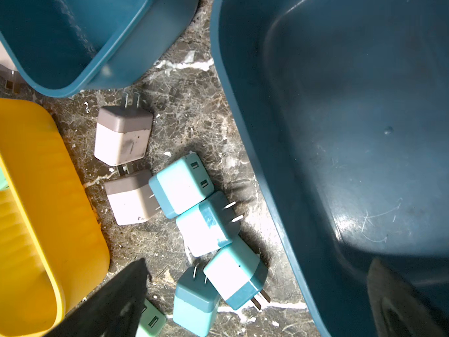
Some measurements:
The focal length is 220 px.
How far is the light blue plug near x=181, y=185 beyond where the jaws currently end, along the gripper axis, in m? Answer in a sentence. Only counting the approach direction, the light blue plug near x=181, y=185 is forward of the fingertip plane by 0.096 metres.
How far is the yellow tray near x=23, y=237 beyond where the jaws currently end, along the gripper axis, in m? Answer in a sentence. Only counting the approach direction, the yellow tray near x=23, y=237 is forward of the fingertip plane by 0.152 metres.
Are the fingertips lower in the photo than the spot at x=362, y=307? No.
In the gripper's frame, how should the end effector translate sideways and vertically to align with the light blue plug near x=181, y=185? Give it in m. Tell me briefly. You'd move 0.065 metres left and 0.030 metres down.
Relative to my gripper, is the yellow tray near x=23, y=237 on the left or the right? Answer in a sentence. The side of the gripper that the yellow tray near x=23, y=237 is on is the left.
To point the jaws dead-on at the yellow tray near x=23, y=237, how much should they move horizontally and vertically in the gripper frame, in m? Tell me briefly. Go 0.318 metres left and 0.155 metres down.
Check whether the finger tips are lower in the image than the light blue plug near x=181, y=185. Yes.
